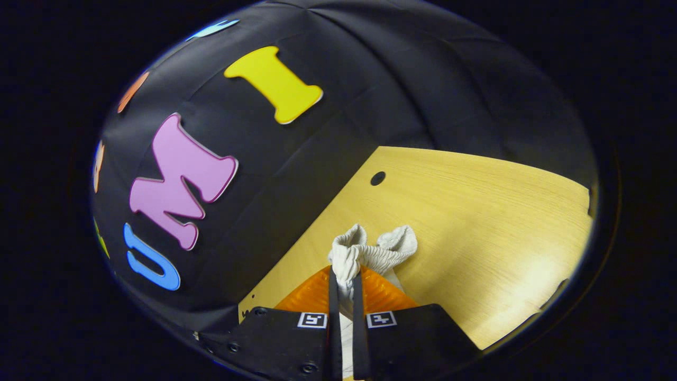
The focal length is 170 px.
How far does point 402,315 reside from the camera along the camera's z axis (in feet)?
0.17

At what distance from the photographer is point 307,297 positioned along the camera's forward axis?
0.264 feet

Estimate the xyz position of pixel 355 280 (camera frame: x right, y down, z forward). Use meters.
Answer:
(0.011, 0.066, 0.102)

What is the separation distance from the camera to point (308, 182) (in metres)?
0.50

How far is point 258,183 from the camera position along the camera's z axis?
44.5 centimetres

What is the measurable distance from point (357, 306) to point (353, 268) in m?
0.04

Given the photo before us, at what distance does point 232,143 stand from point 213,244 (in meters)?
0.35

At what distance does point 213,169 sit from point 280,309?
46.6 cm

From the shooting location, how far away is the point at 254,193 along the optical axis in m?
0.44

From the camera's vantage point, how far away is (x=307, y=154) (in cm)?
48.6

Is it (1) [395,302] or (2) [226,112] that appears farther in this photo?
(2) [226,112]

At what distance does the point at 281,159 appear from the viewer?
460 mm

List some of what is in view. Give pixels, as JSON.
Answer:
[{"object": "trousers", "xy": [370, 251]}, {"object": "table", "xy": [476, 222]}]

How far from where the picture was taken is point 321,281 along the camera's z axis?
104 millimetres

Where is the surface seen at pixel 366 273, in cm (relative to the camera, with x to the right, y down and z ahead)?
(2.0, 6.6, 11.2)

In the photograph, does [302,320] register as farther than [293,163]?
No
